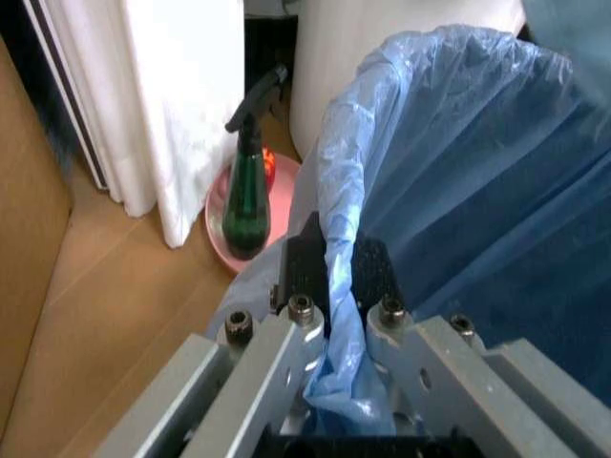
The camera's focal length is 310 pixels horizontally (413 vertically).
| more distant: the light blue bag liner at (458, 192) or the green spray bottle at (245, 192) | the green spray bottle |
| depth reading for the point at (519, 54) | 15 cm |
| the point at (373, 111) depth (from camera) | 12 cm |
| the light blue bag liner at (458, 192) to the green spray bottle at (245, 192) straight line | 31 cm |
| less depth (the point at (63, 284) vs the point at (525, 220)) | the point at (525, 220) |
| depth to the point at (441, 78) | 15 cm |
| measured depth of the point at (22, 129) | 39 cm |
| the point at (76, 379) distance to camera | 41 cm |
